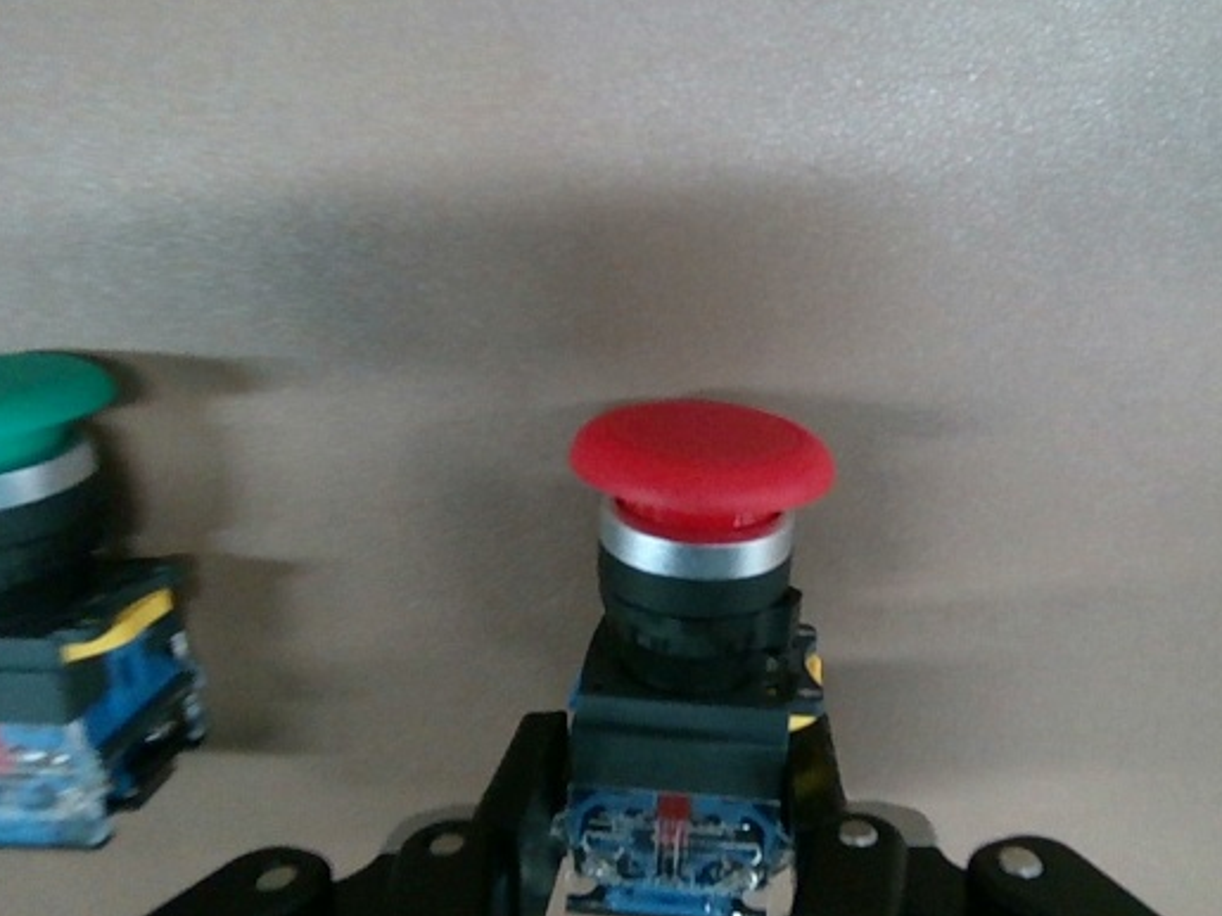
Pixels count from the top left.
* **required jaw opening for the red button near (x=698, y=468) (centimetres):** 3.7
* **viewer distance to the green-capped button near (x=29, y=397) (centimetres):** 13.8
